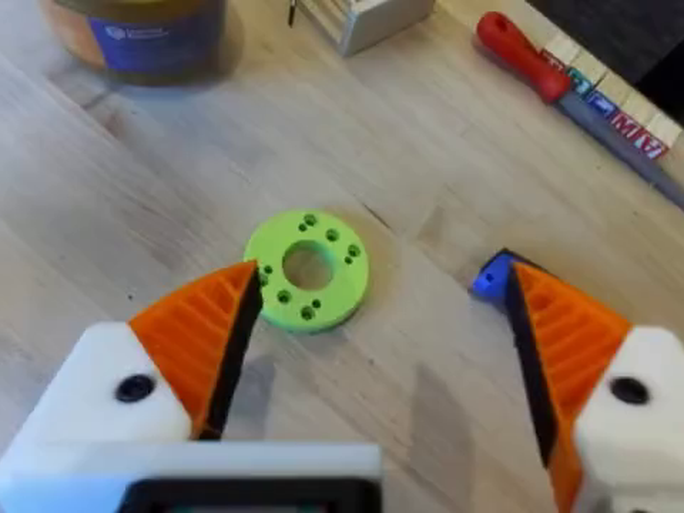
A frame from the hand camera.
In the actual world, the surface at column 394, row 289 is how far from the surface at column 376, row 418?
The vector from the surface at column 394, row 289 to the surface at column 376, row 418 has a length of 9.3 centimetres.

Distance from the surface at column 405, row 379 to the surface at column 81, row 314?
distance from the surface at column 81, row 314 to the surface at column 405, row 379 is roughly 21.7 centimetres

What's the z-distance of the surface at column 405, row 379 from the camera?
In this image, the depth of the surface at column 405, row 379 is roughly 36.7 centimetres.

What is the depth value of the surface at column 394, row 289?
The camera sees the surface at column 394, row 289 at a depth of 39.0 centimetres.

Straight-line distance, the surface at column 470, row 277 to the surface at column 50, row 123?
The actual distance between the surface at column 470, row 277 and the surface at column 50, row 123 is close to 32.9 centimetres.

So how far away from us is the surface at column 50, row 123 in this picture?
The surface at column 50, row 123 is at a depth of 38.1 centimetres.

